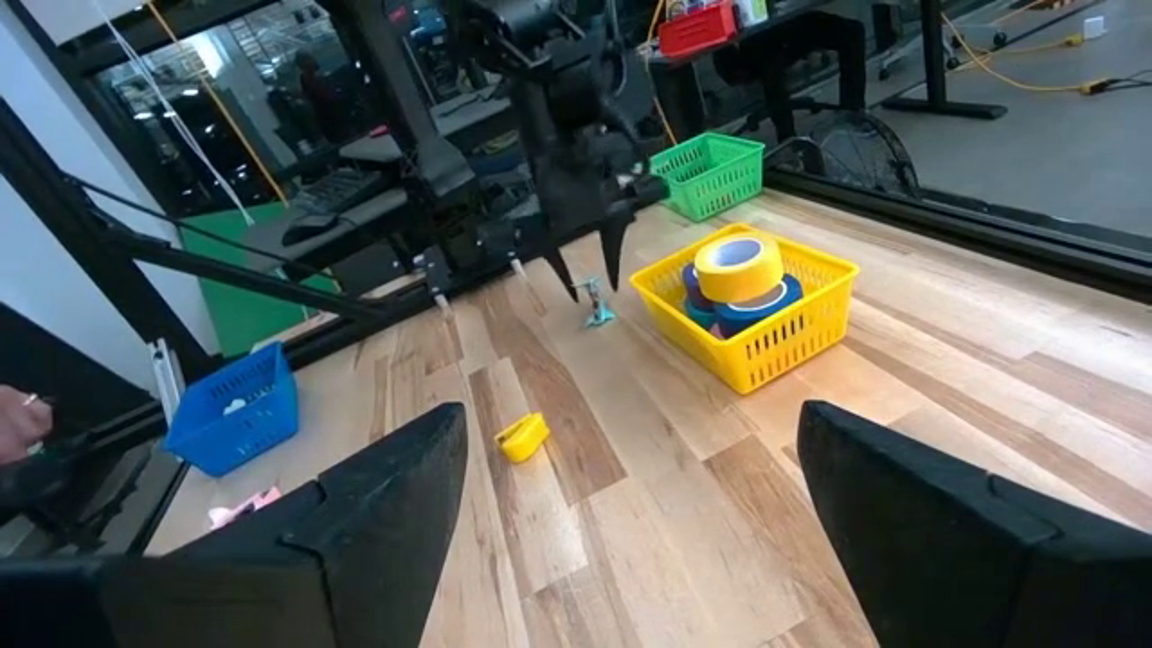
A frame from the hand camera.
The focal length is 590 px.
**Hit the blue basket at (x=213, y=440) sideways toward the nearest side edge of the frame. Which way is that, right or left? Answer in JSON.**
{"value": "left"}

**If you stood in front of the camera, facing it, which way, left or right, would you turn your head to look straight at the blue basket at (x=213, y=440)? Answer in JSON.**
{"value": "right"}

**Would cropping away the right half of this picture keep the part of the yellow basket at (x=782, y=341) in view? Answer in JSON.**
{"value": "no"}

